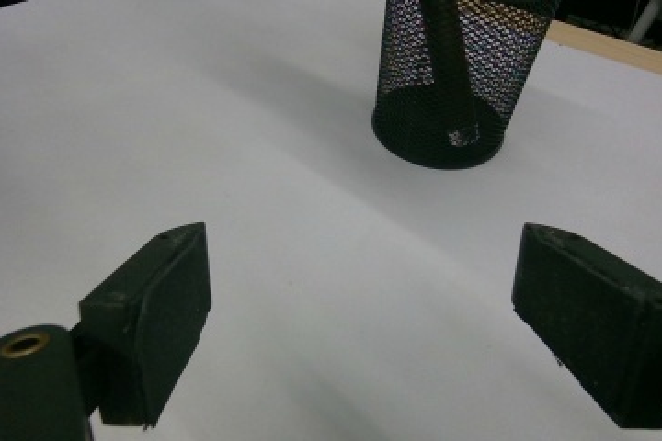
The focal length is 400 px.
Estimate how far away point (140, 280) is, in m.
0.068
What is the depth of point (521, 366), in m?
0.161
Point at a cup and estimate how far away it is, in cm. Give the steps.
Location: (458, 83)
Edges: (379, 70), (522, 87)
Apparent size = √((522 - 379)² + (87 - 70)²) = 144 px
Real size ≈ 7.6 cm
Depth = focal length · real size / apparent size = 400 · 7.6 / 144 = 21.1 cm
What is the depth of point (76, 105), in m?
0.275
